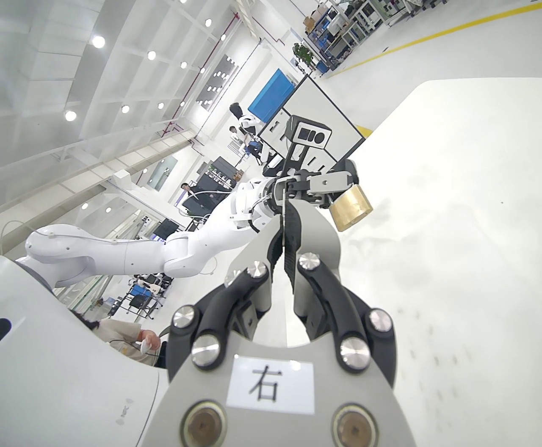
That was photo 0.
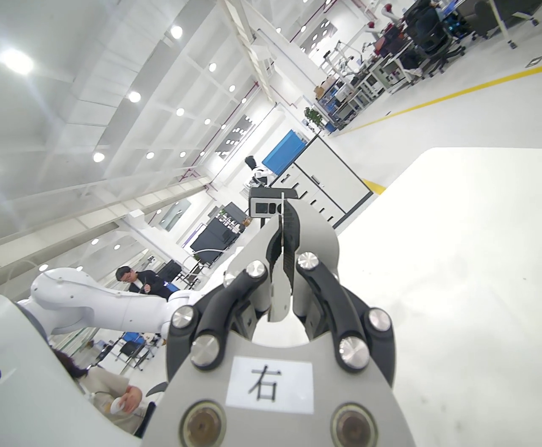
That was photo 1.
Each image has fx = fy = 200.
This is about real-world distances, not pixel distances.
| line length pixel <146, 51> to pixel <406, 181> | 3.96 m |
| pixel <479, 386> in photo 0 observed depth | 0.15 m |
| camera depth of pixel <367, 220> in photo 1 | 0.57 m |
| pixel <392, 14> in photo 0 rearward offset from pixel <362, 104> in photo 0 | 0.84 m |
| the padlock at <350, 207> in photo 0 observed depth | 0.22 m |
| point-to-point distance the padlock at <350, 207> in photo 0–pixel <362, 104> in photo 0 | 3.17 m |
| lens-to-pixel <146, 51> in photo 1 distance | 2.80 m |
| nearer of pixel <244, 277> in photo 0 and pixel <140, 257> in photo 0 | pixel <244, 277> in photo 0 |
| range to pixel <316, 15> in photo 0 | 4.36 m |
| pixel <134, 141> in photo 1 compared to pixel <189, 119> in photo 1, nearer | pixel <134, 141> in photo 1 |
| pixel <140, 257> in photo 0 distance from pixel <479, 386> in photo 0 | 0.60 m |
